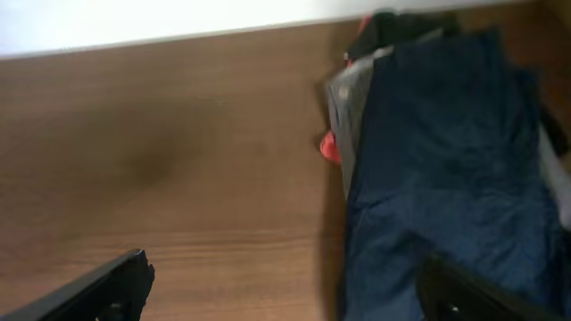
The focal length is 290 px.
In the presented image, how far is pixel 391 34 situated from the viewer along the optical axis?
45.8 centimetres

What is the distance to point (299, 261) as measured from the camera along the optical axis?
387 millimetres

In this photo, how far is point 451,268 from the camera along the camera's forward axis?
7.8 centimetres

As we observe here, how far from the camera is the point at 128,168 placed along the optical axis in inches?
18.04

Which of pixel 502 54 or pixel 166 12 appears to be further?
pixel 166 12

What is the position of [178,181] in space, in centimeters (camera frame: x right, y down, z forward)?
(-16.0, 3.4, 44.4)

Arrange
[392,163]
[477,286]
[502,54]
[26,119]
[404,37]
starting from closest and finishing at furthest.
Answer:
[477,286] < [392,163] < [502,54] < [404,37] < [26,119]

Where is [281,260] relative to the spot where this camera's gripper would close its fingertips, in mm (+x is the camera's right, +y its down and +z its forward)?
(-2, 101, 293)

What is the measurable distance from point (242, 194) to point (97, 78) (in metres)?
0.370

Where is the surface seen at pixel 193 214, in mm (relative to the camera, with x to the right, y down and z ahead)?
(-131, 80, 421)

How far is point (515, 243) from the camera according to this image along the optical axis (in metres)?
0.334

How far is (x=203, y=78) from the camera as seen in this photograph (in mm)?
527

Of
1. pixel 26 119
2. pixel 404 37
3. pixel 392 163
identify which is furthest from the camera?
pixel 26 119

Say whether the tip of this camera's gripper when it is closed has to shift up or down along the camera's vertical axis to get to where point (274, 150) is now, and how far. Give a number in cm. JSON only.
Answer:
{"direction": "up", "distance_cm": 4.9}

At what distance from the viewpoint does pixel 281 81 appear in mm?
514

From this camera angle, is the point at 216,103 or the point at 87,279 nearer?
the point at 87,279

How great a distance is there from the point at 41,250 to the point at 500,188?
0.626 m

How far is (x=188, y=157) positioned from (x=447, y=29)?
0.462 m

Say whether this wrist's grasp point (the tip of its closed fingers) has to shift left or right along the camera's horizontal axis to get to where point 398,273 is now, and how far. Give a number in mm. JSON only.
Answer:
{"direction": "right", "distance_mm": 128}

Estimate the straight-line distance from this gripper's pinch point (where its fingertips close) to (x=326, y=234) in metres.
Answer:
0.318

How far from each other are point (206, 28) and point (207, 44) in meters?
0.031

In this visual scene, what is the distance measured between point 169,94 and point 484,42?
19.40 inches

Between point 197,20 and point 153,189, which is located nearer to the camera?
point 153,189

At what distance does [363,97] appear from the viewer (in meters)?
0.429

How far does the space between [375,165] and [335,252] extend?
5.08 inches

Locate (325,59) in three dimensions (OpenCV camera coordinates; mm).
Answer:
(78, -184, 530)

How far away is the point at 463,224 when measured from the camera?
33.8 centimetres
